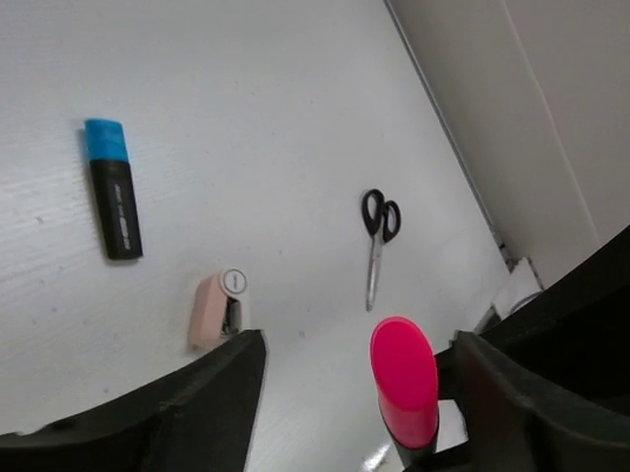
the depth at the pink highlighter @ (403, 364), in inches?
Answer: around 4.5 inches
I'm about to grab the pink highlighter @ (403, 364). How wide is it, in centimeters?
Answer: around 1.5 centimeters
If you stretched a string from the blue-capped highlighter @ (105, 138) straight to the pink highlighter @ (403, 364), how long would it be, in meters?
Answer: around 0.326 meters
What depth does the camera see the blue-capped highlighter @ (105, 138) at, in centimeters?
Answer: around 33.3 centimeters
